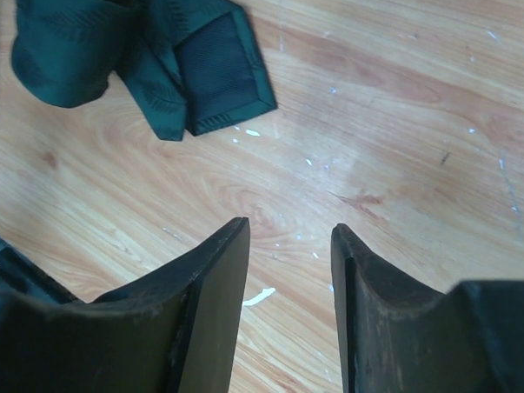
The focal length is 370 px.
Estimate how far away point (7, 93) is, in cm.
30.8
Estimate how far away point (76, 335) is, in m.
0.043
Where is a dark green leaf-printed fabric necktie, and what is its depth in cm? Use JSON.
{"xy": [146, 27], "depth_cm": 22.1}
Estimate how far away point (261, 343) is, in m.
0.249
